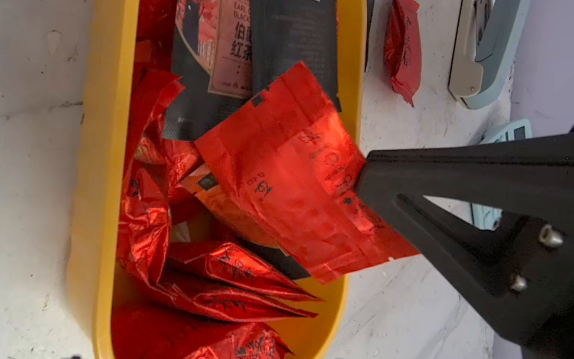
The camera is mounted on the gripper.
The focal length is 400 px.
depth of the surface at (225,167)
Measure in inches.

approx. 6.8 inches

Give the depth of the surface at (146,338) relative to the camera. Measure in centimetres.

approx. 17.9 centimetres

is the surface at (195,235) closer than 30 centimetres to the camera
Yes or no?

yes

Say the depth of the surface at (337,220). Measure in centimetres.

approx. 18.8 centimetres

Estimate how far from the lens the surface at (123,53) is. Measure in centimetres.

approx. 13.3 centimetres

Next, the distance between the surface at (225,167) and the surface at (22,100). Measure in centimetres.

approx. 9.8 centimetres

